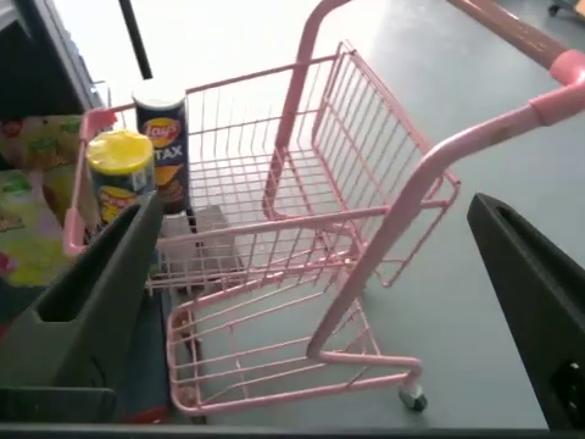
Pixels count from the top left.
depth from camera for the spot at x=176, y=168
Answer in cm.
59.3
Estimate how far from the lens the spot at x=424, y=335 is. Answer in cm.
121.2
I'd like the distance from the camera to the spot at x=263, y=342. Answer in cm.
116.8
